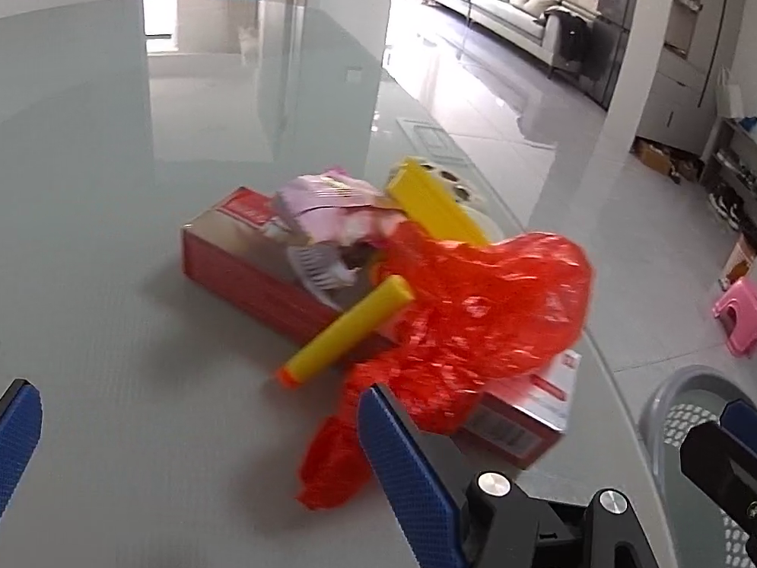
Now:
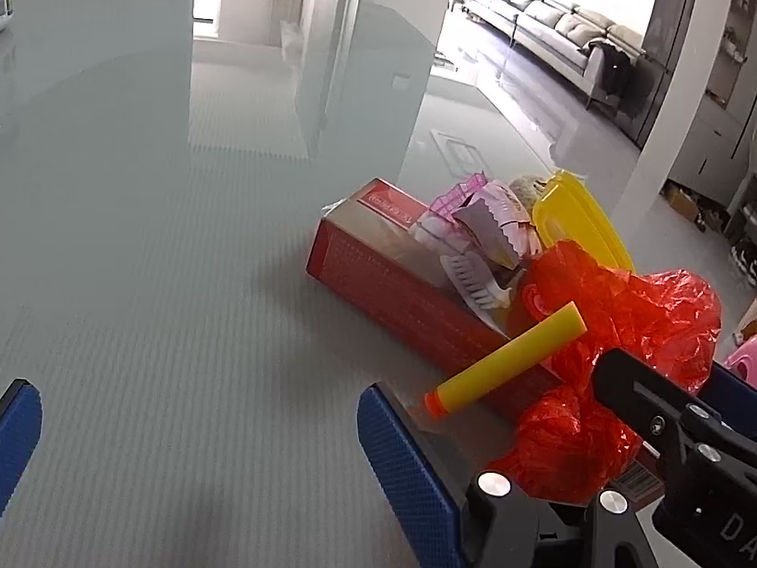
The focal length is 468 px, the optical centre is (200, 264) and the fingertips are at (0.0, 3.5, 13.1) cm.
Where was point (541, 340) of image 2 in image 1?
[366, 311]
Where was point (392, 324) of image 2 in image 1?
[258, 313]
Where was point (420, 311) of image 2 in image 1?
[272, 297]
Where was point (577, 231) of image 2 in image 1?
[421, 210]
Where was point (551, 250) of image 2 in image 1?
[396, 230]
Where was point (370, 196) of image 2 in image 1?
[231, 204]
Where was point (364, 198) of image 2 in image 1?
[224, 206]
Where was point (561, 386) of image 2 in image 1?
[395, 348]
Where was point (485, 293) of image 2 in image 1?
[328, 275]
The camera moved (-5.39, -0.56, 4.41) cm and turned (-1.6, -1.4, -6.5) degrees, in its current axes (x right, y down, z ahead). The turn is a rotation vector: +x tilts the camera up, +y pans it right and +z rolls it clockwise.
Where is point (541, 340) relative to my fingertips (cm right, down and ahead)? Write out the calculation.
In image 1: (366, 311)
Lens distortion: too large to triangulate
Depth by eye ≈ 13.2 cm
Right of the camera ≈ 12.1 cm
Down from the camera ≈ 2.7 cm
Offset = (right, down, depth) − fingertips = (12.1, 2.7, 13.2) − (0.0, 3.5, 13.1) = (12.1, -0.8, 0.1) cm
Would the fingertips close on that exact spot? no
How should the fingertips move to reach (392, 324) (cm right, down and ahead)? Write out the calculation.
In image 1: (258, 313)
Lens distortion: too large to triangulate
Depth by eye ≈ 19.6 cm
Right of the camera ≈ 8.6 cm
Down from the camera ≈ 2.7 cm
Offset = (right, down, depth) − fingertips = (8.6, 2.7, 19.6) − (0.0, 3.5, 13.1) = (8.6, -0.8, 6.5) cm
Would the fingertips close on that exact spot? no
